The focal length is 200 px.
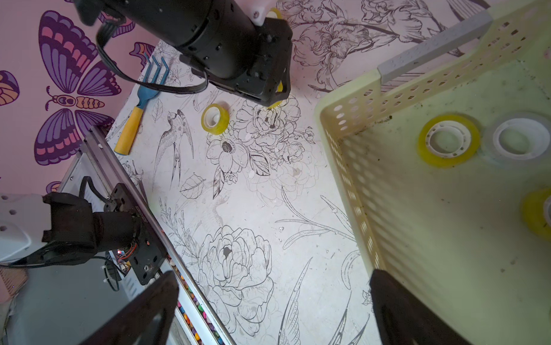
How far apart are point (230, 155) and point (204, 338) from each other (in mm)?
258

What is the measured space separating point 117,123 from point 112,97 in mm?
95

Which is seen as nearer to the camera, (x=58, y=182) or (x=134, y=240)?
(x=134, y=240)

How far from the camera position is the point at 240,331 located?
27.9 centimetres

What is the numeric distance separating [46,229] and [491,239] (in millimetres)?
482

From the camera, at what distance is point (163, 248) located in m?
0.357

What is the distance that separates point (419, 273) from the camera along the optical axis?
208 mm

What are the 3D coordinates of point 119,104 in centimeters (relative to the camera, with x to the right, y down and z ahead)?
(-41.9, -17.0, 53.8)

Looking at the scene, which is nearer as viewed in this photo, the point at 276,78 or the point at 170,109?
the point at 276,78

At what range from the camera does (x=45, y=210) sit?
9.83 inches

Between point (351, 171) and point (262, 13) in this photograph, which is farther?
point (351, 171)

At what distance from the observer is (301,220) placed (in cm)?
26.8

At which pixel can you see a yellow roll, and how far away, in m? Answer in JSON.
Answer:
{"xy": [446, 162], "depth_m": 0.207}

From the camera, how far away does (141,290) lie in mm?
362

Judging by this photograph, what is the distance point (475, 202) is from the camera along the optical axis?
7.78 inches

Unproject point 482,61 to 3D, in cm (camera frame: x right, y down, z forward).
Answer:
(19.6, -9.8, 18.9)

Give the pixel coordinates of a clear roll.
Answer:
[521, 156]

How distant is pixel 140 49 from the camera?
49.8 centimetres

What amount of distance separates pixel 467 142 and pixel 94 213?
1.664 ft
